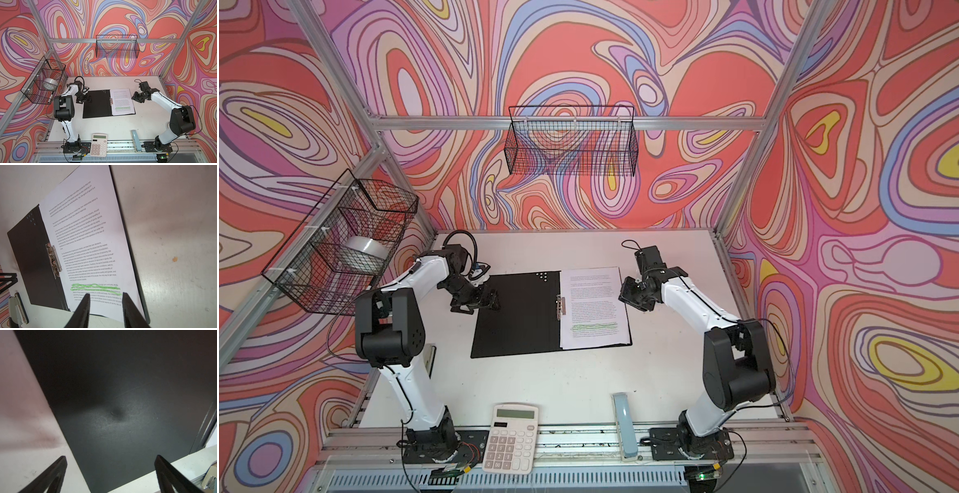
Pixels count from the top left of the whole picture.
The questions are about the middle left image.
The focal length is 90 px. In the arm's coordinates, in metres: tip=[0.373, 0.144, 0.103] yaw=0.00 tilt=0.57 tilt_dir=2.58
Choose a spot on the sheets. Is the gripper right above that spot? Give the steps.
Sheets: at (89, 235)
Spot straight below the gripper: (126, 267)
Offset right in the picture ≈ -0.081 m
Offset up in the picture ≈ 0.052 m
Picture right, in the arm's axes = (cos(yaw), sin(yaw)) = (cos(0.00), sin(0.00)) = (1.000, 0.000)
Picture up, in the arm's axes = (-sin(yaw), cos(yaw)) = (0.000, 1.000)
Move = offset right * picture right + offset up * picture up = -0.081 * (1.000, 0.000) + 0.052 * (0.000, 1.000) = (-0.081, 0.052) m
Target = tip + move = (0.373, 0.144) + (-0.081, 0.052) = (0.292, 0.196) m
Length of the move = sqrt((-0.081)^2 + 0.052^2) = 0.096 m
Lined up (within 0.02 m)? 0.096 >= 0.02, so no
